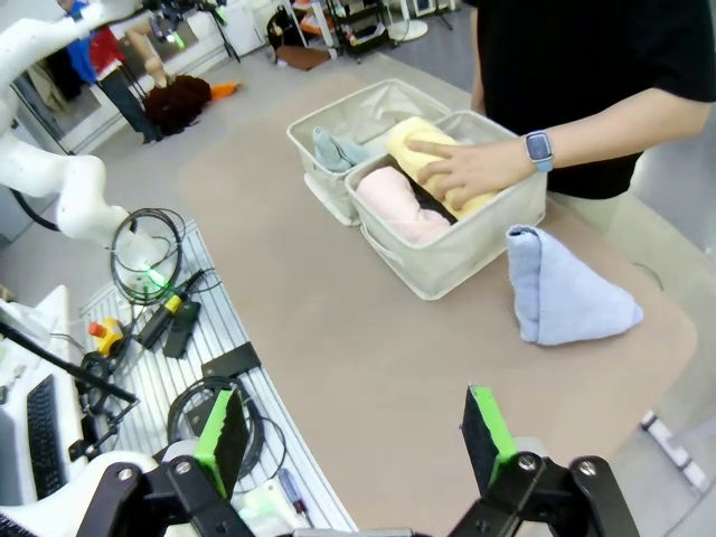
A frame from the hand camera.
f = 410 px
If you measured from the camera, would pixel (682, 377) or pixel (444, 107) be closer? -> pixel (444, 107)
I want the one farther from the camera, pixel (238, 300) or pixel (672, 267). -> pixel (672, 267)
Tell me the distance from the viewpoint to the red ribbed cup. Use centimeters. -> Not visible.
